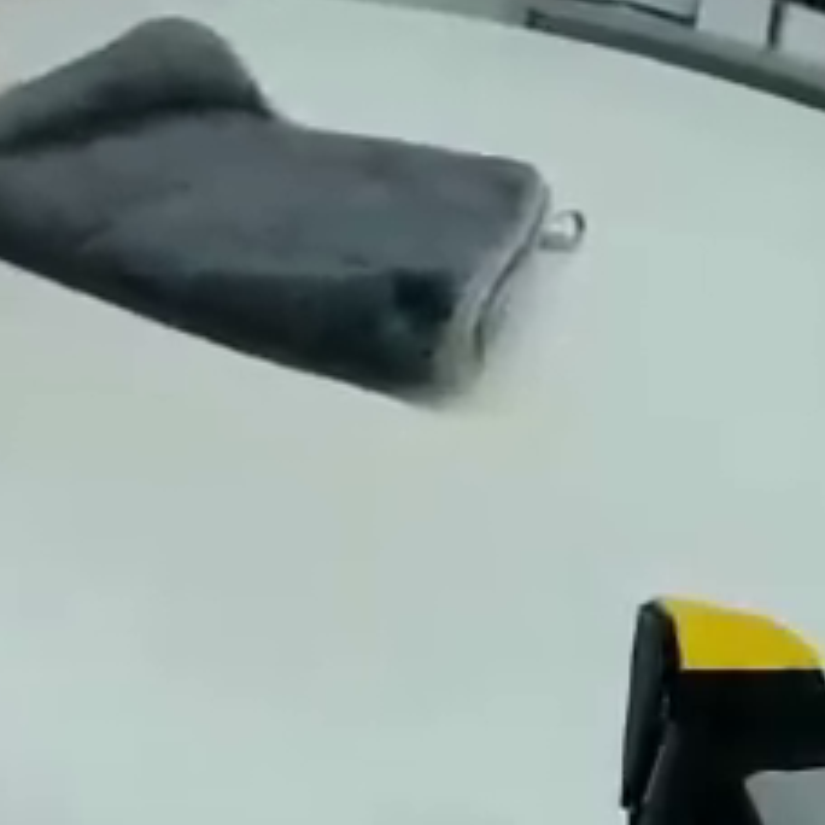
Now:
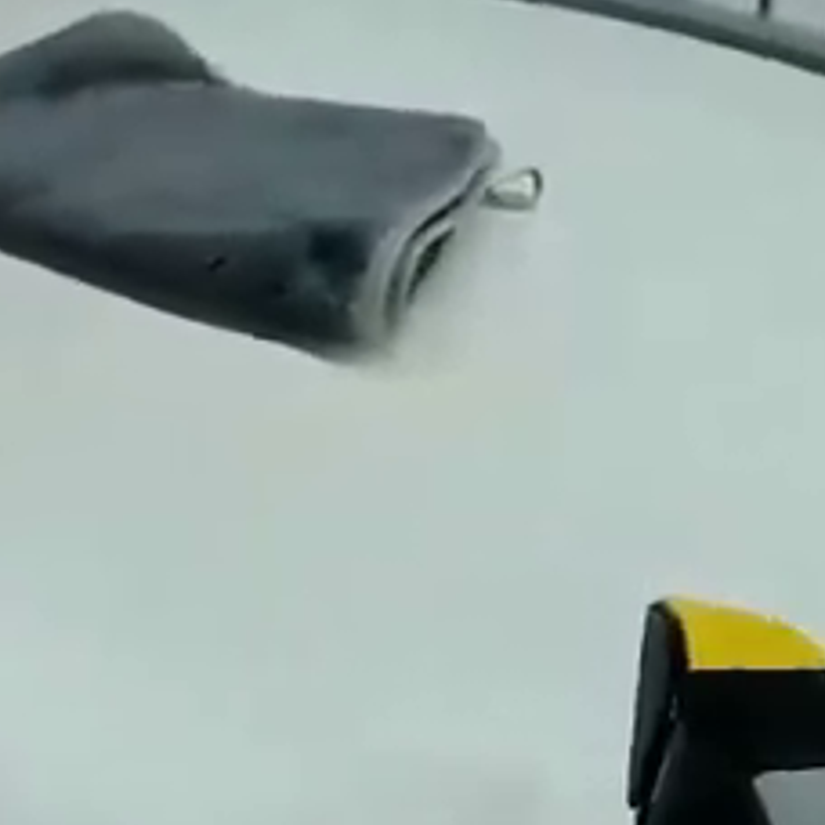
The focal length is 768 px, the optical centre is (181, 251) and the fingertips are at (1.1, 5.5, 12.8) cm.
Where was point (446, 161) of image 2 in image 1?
[502, 205]
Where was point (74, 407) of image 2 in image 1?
[111, 434]
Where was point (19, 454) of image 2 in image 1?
[53, 478]
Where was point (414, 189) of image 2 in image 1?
[486, 237]
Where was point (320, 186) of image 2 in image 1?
[386, 228]
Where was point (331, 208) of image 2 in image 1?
[404, 253]
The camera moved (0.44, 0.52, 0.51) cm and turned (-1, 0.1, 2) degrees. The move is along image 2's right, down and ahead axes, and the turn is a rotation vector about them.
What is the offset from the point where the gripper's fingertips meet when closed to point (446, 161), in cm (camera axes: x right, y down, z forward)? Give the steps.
Match in image 1: (502, 205)
Lens distortion: too large to triangulate
Estimated depth ≈ 33.6 cm
Right of the camera ≈ 12.1 cm
Down from the camera ≈ -4.2 cm
Offset = (right, down, depth) − fingertips = (12.1, -4.2, 33.6) − (1.1, 5.5, 12.8) = (11.0, -9.7, 20.8) cm
Is that point where the fingertips would close? no
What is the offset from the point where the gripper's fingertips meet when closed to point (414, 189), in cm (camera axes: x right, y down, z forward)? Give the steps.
Match in image 1: (486, 237)
Lens distortion: too large to triangulate
Estimated depth ≈ 30.1 cm
Right of the camera ≈ 9.4 cm
Down from the camera ≈ -2.5 cm
Offset = (right, down, depth) − fingertips = (9.4, -2.5, 30.1) − (1.1, 5.5, 12.8) = (8.3, -8.0, 17.3) cm
Is that point where the fingertips would close? no
